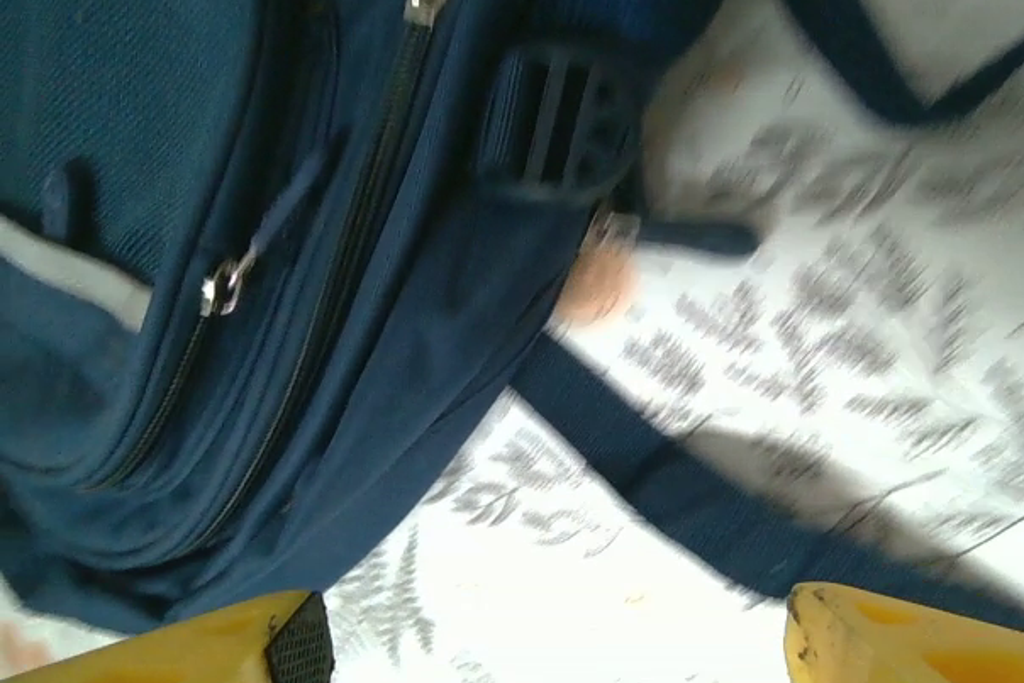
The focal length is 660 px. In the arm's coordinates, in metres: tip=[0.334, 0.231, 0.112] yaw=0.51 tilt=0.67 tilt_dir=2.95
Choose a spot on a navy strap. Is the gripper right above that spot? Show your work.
Navy strap: pixel (714, 502)
Going straight down, the gripper lands at: (734, 492)
Offset right in the image ≈ -0.005 m
Offset up in the image ≈ -0.003 m
Image right, in the arm's axes = (cos(yaw), sin(yaw)) = (cos(0.51), sin(0.51)) = (0.873, 0.488)
Image up, in the arm's axes = (-sin(yaw), cos(yaw)) = (-0.488, 0.873)
Move = offset right × image right + offset up × image up = -0.005 × (0.873, 0.488) + (-0.003) × (-0.488, 0.873) = (-0.003, -0.005) m
New position = tip + move = (0.334, 0.231) + (-0.003, -0.005) = (0.331, 0.226) m
Length of the move = √((-0.003)² + (-0.005)²) = 0.006 m
Lined up (within 0.02 m)? 0.006 < 0.02, so yes
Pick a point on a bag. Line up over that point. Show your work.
Bag: pixel (253, 263)
Going straight down, the gripper lands at: (734, 492)
Offset right in the image ≈ -0.085 m
Offset up in the image ≈ 0.058 m
Image right, in the arm's axes = (cos(yaw), sin(yaw)) = (cos(0.51), sin(0.51)) = (0.873, 0.488)
Image up, in the arm's axes = (-sin(yaw), cos(yaw)) = (-0.488, 0.873)
Move = offset right × image right + offset up × image up = -0.085 × (0.873, 0.488) + 0.058 × (-0.488, 0.873) = (-0.103, 0.009) m
New position = tip + move = (0.334, 0.231) + (-0.103, 0.009) = (0.231, 0.240) m
Length of the move = √((-0.103)² + 0.009²) = 0.103 m
Lined up before moving (within 0.02 m)? 0.103 ≥ 0.02, so no
